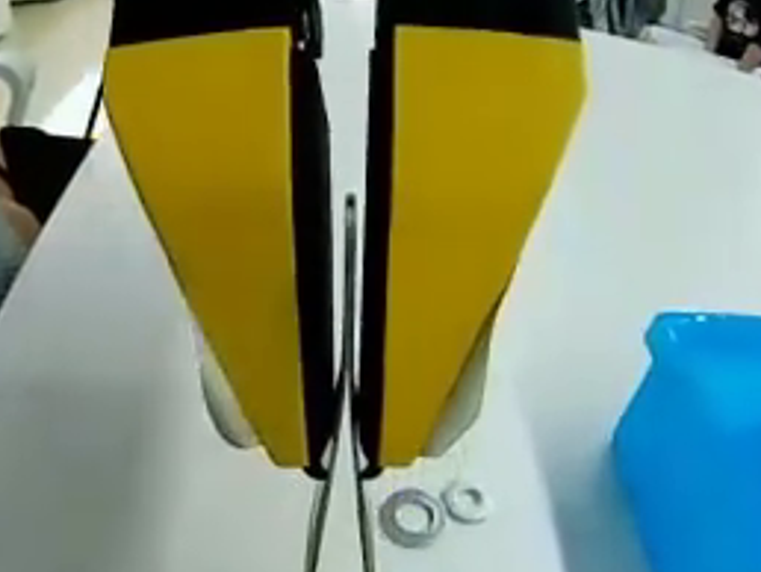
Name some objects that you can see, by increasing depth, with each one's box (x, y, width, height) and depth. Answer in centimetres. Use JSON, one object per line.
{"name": "metal washer", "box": [378, 486, 67, 62], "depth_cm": 17.6}
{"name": "metal washer", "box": [439, 481, 54, 44], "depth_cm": 18.2}

